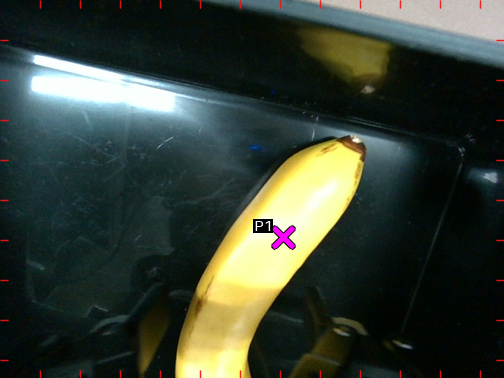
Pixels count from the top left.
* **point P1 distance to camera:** 13.2 cm
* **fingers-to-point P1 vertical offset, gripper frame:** 4.6 cm up
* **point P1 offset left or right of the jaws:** 2.3 cm right
